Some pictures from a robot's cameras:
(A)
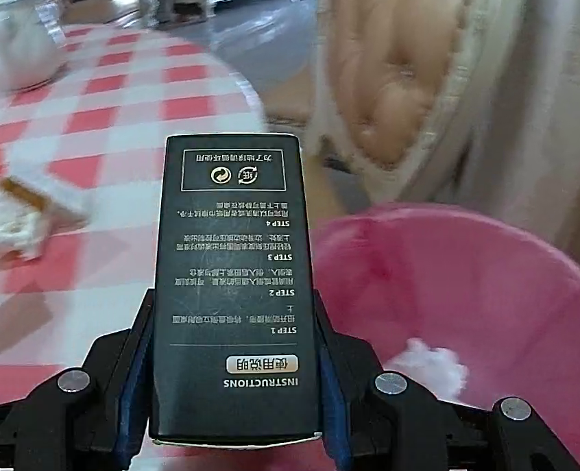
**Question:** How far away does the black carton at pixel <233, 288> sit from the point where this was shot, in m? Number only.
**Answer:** 0.100

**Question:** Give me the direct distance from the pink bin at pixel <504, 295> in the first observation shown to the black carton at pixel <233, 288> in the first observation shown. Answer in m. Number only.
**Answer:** 0.288

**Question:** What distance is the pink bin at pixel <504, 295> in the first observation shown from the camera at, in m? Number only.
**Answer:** 0.313

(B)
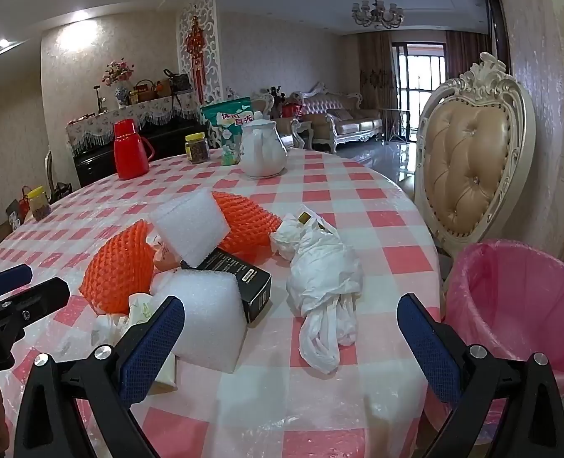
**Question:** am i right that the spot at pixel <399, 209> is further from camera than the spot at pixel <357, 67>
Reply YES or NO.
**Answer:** NO

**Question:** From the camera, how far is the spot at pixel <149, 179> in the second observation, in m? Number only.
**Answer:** 0.820

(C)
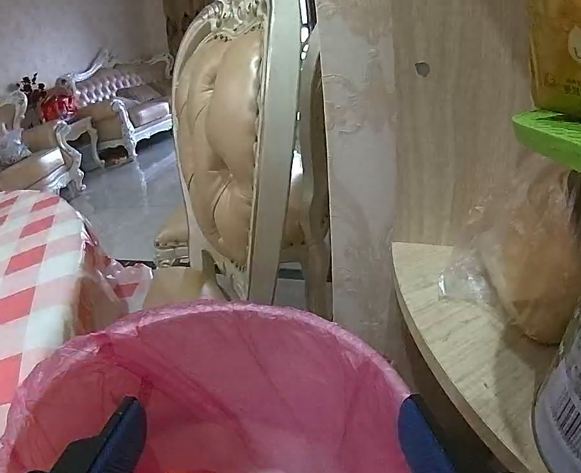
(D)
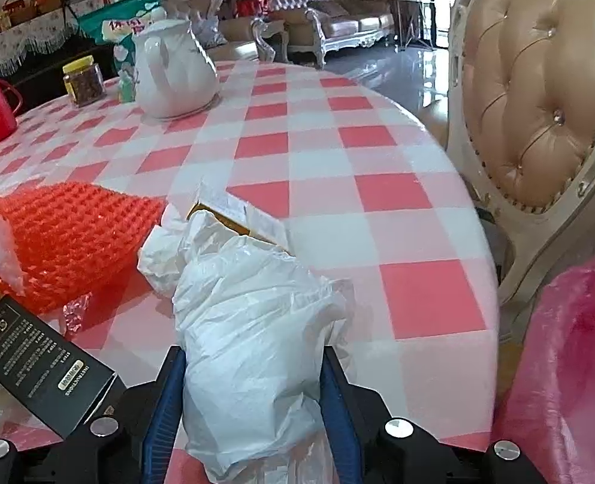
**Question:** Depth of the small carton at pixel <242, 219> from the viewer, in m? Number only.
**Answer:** 0.216

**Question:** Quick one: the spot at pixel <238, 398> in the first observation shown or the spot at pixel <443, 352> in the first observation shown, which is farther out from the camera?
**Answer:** spot at pixel <443, 352> in the first observation shown

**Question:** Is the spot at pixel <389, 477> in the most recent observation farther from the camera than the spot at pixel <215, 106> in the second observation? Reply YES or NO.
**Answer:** NO

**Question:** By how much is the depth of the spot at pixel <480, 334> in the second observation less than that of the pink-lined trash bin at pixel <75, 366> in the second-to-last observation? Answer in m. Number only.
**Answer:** 0.068

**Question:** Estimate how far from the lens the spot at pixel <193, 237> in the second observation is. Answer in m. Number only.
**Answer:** 0.212

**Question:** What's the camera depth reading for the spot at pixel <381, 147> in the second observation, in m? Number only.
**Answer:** 4.667

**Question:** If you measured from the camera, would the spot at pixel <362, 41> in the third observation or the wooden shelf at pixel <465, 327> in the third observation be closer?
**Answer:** wooden shelf at pixel <465, 327> in the third observation

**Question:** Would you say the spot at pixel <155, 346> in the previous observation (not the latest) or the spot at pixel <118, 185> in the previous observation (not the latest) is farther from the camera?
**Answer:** spot at pixel <118, 185> in the previous observation (not the latest)

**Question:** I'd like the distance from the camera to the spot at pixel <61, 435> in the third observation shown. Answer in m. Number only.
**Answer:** 0.207

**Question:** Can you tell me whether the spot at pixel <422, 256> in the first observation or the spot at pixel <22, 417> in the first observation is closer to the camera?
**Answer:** spot at pixel <22, 417> in the first observation

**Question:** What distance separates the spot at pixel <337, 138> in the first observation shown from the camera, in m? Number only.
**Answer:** 0.823

